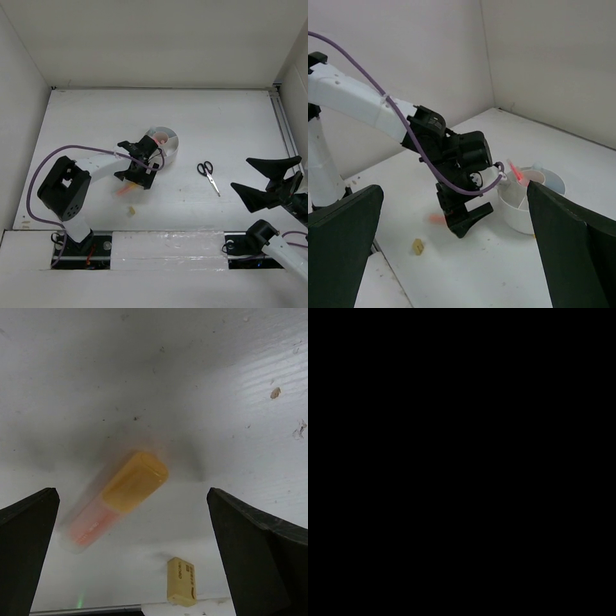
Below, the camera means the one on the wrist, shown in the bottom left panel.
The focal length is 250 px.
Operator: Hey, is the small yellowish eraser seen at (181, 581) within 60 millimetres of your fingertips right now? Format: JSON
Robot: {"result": false}
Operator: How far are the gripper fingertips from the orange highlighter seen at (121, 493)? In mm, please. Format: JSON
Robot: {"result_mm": 7}
